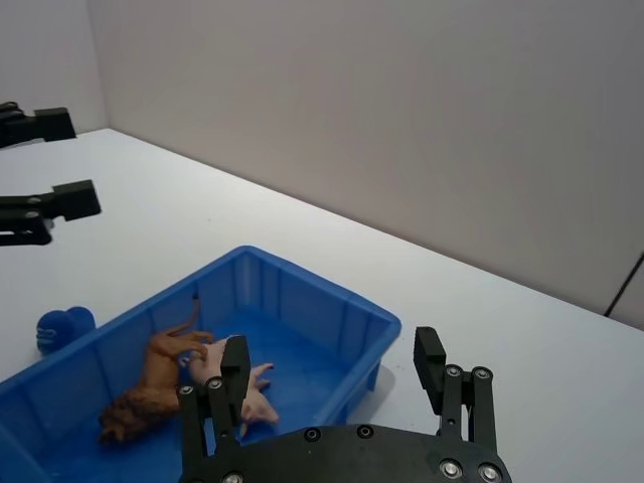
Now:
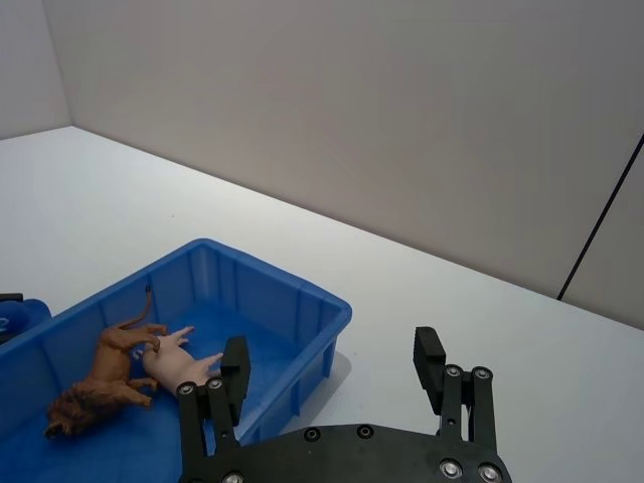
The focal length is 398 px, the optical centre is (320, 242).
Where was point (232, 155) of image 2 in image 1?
[269, 160]
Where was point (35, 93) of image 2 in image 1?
[77, 97]
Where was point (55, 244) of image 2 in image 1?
[98, 246]
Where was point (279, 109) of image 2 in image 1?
[318, 115]
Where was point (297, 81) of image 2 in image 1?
[338, 87]
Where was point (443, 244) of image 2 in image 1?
[484, 255]
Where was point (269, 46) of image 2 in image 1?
[310, 53]
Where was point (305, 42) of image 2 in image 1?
[348, 49]
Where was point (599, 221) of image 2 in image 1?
out of view
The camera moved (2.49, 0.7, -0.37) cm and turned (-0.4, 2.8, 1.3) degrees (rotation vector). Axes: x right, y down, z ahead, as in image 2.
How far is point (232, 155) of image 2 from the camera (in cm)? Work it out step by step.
In image 1: (269, 160)
Lens distortion: small
With the camera's turn undone = (269, 160) rotated by (0.4, -2.8, -1.3) degrees = (247, 158)
Disparity in x = 247 - 232 = 15 px
Pixels from centre = 247 - 320 = -73 px
Depth = (focal length × move right - pixels from centre × move ahead) / disparity = (398 × 2.49 - (-73) × (-0.37)) / 15 = (991.02 - 27.01) / 15 = 964.01 / 15 = 64.3 cm
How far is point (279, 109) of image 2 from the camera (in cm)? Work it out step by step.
In image 1: (318, 115)
Lens distortion: small
With the camera's turn undone = (318, 115) rotated by (0.4, -2.8, -1.3) degrees = (296, 112)
Disparity in x = 296 - 279 = 17 px
Pixels from centre = 296 - 320 = -24 px
Depth = (focal length × move right - pixels from centre × move ahead) / disparity = (398 × 2.49 - (-24) × (-0.37)) / 17 = (991.02 - 8.88) / 17 = 982.14 / 17 = 57.8 cm
